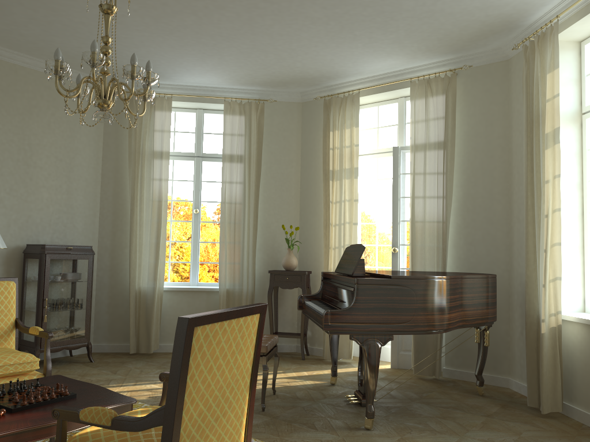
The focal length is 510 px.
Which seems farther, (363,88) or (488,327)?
(363,88)

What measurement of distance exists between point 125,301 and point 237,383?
194 inches

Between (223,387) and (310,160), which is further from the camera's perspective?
(310,160)

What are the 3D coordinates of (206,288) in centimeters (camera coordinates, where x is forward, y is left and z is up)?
(687, 119, -91)

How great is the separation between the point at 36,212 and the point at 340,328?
424 centimetres

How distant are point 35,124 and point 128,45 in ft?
5.23

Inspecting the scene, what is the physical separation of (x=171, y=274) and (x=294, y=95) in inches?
120

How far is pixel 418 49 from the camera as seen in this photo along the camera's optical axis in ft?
18.3

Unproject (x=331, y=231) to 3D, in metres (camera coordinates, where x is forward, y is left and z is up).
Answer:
(6.56, -0.46, -0.14)

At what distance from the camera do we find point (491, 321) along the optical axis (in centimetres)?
463

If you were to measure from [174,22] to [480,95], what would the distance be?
11.0 ft

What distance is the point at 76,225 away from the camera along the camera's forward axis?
6543 mm

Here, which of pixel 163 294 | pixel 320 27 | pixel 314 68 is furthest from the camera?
pixel 163 294

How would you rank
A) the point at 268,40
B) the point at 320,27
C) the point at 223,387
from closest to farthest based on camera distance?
1. the point at 223,387
2. the point at 320,27
3. the point at 268,40

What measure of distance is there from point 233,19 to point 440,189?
2.85 meters

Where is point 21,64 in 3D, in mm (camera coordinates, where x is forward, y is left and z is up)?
(6028, 3232, 1852)

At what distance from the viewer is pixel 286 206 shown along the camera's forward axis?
712 cm

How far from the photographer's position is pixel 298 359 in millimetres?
6515

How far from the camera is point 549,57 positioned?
14.7ft

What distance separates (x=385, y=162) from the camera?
6727 millimetres

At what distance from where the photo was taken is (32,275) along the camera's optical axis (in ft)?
18.9

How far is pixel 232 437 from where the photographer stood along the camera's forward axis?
7.46 feet
